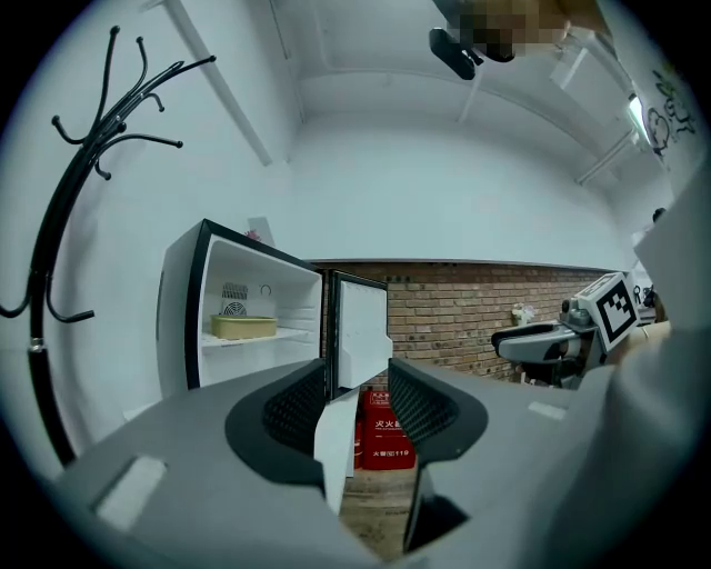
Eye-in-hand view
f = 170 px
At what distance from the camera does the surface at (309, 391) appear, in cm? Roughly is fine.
9 cm.

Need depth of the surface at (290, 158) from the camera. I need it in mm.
1182 mm.

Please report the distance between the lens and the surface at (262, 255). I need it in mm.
342 mm.

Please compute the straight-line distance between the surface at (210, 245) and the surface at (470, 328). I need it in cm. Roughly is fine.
139 cm.

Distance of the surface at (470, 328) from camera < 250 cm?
Yes.

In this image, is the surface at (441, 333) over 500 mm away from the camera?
Yes.

